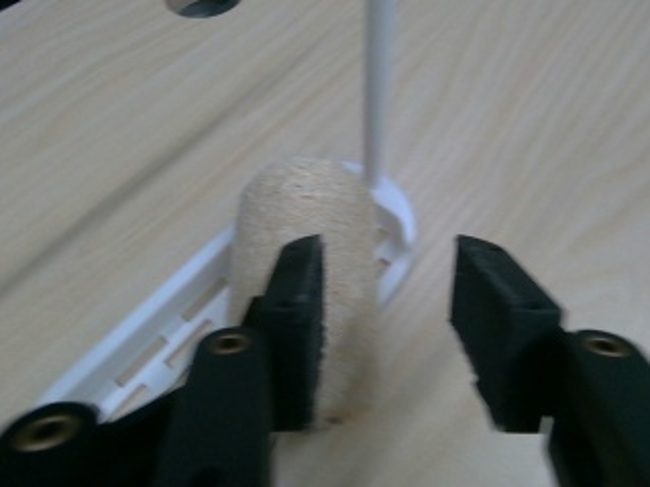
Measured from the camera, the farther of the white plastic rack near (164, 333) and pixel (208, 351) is the white plastic rack near (164, 333).
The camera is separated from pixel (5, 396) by 7 inches.
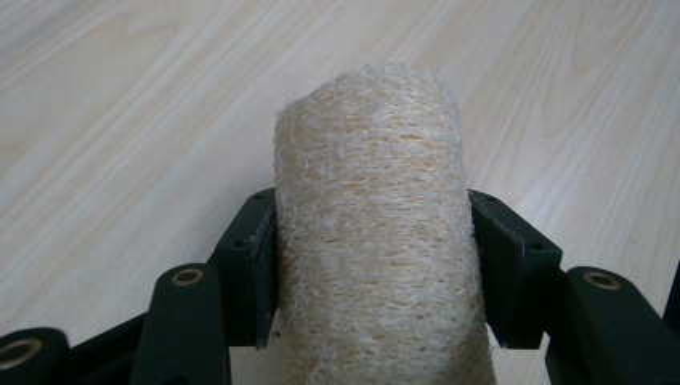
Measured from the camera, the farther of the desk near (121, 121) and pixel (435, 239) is the desk near (121, 121).
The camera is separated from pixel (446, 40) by 7 inches.
